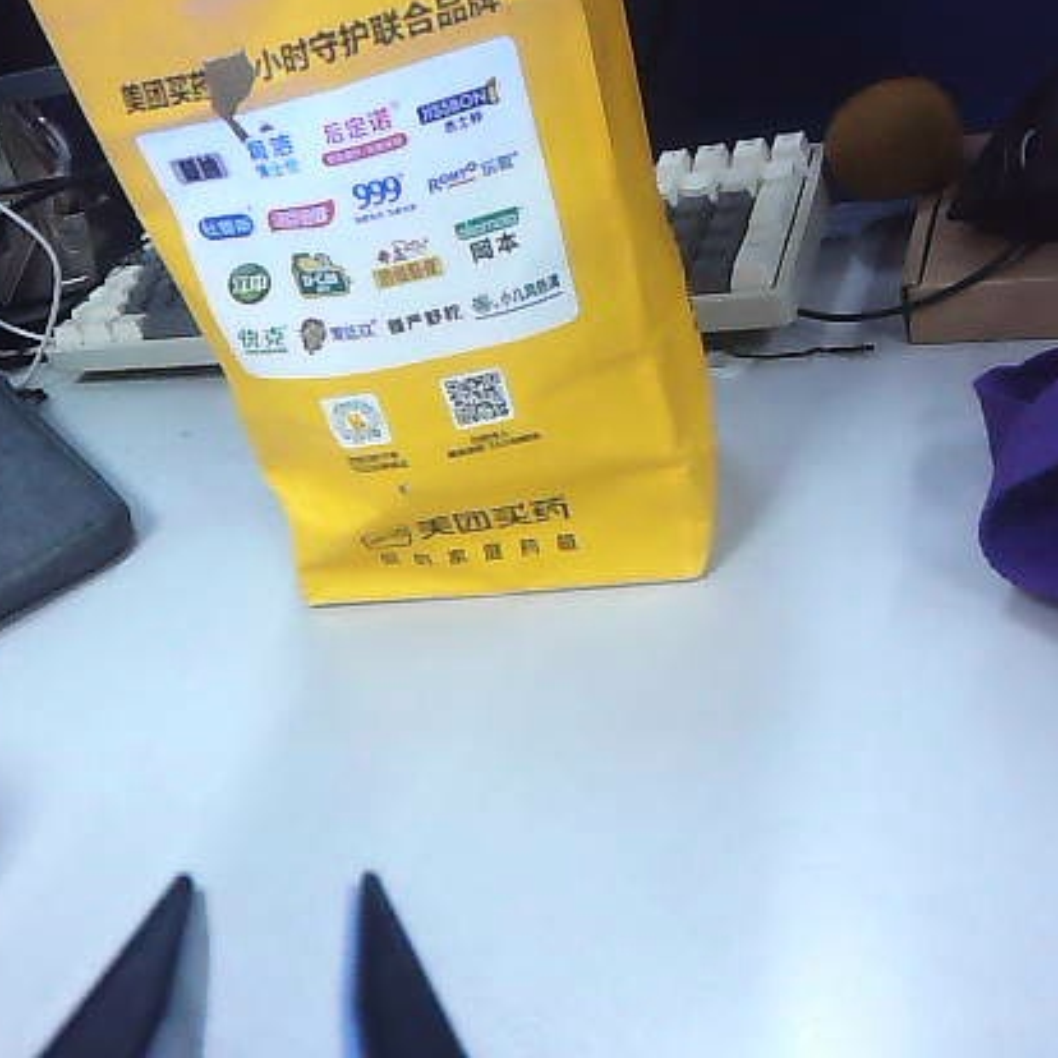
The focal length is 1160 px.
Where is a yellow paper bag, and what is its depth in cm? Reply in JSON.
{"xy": [346, 49], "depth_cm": 30.6}
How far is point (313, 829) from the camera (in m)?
0.35
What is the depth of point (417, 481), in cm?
38.3
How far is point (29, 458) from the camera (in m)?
0.59
